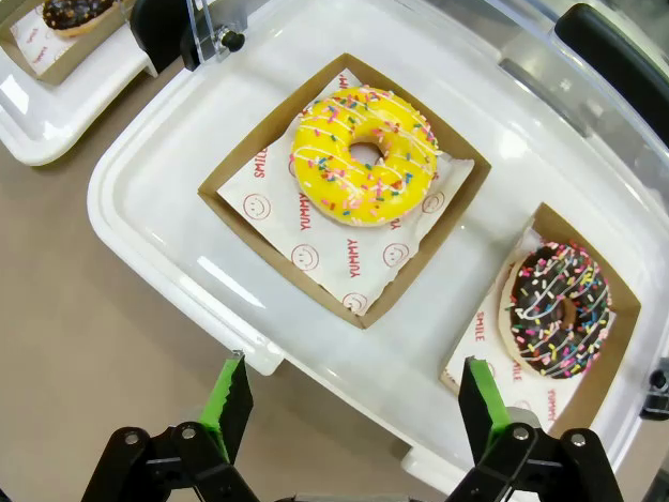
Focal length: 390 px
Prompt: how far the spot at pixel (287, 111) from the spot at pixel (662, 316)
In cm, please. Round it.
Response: 36 cm

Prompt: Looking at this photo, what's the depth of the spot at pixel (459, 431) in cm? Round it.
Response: 23 cm

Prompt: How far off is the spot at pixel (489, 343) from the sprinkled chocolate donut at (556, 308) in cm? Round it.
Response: 5 cm

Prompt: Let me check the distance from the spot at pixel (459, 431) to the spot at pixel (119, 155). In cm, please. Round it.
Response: 30 cm

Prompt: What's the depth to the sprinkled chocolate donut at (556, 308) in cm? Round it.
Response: 22 cm

